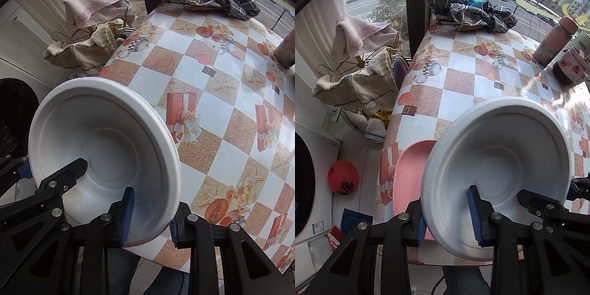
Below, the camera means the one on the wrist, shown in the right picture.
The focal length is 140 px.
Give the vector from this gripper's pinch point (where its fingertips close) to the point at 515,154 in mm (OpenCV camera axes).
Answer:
(69, -35, 5)

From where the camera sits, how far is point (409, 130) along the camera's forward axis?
0.776 ft

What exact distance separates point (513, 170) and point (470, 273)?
380 millimetres

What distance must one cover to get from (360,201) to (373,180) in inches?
6.44

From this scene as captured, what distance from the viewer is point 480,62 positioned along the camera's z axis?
11.77 inches

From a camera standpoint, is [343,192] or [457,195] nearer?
[457,195]

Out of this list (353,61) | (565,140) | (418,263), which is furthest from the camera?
(353,61)

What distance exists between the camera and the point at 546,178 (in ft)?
0.38

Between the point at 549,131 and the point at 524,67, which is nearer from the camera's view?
the point at 549,131

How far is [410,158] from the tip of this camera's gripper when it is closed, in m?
0.10

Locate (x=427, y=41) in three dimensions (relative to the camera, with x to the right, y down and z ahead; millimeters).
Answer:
(-46, -294, 303)

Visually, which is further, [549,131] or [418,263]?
[418,263]

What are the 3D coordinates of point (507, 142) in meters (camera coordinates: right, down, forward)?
(0.064, -0.005, 0.127)

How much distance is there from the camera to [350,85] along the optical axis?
289mm

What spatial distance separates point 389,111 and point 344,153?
42.1 cm

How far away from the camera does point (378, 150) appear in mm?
770

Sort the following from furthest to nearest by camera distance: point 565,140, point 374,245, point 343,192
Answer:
1. point 343,192
2. point 565,140
3. point 374,245

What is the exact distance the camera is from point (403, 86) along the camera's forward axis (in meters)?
0.27

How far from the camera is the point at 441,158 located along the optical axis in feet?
0.29

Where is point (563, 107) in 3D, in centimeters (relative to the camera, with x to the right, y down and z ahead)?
(37.1, -13.2, 29.6)

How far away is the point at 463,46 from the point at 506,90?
17.5cm

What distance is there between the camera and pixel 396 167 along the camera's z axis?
18.2 cm

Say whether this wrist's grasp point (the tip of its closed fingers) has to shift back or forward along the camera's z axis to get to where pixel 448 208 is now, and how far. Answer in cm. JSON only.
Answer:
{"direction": "back", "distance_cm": 2.0}

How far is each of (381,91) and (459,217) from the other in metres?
0.42

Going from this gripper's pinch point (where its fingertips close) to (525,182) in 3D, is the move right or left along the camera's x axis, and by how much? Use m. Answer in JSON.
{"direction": "right", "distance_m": 0.084}

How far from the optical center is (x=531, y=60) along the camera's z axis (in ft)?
1.09

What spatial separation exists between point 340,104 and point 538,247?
54.8 centimetres
